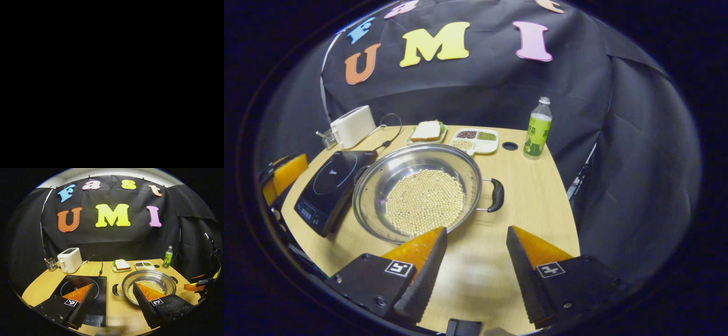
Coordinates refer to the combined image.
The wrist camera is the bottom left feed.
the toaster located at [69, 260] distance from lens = 44.1 cm
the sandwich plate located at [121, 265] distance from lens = 51.6 cm
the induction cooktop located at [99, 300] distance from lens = 23.0 cm
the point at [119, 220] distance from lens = 64.3 cm
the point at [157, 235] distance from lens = 68.6 cm
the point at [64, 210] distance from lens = 56.9 cm
